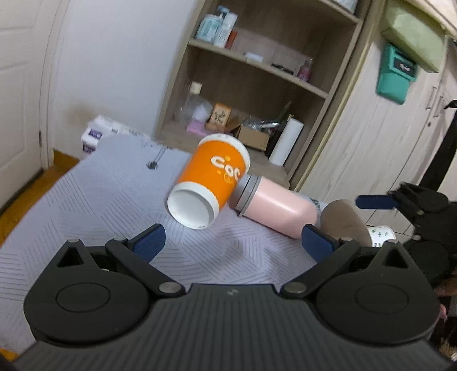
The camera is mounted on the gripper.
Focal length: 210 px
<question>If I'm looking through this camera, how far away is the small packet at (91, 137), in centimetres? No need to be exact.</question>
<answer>That's 71 cm.</answer>
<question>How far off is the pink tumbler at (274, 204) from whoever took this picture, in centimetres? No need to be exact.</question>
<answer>It's roughly 29 cm from the lens.</answer>
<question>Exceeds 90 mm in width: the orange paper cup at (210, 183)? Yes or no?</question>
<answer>no</answer>
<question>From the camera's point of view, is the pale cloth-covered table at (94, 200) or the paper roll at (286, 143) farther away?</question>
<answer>My answer is the paper roll.</answer>
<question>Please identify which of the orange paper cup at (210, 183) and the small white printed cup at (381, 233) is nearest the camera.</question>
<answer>That's the orange paper cup.</answer>
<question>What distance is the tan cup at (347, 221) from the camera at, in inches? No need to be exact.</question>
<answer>The depth is 11 in.</answer>
